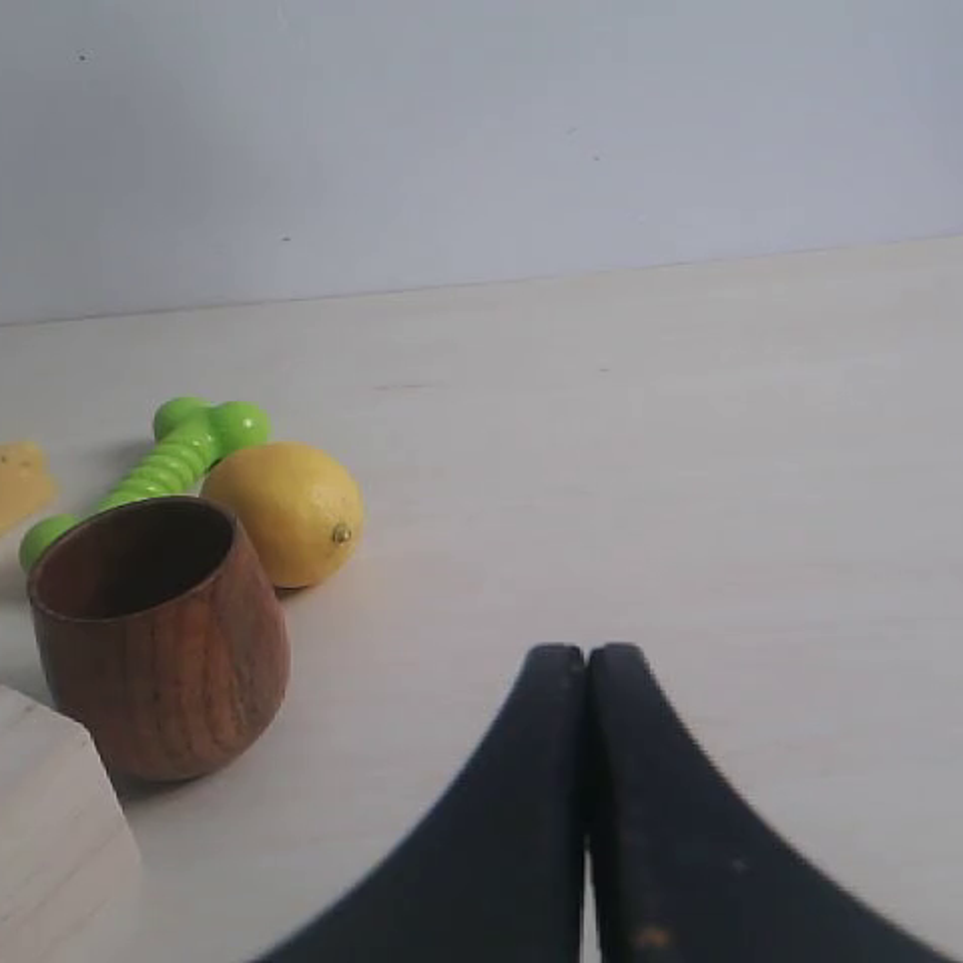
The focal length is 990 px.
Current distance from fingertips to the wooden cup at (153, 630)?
21.2 cm.

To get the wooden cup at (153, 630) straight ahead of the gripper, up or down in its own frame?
Down.

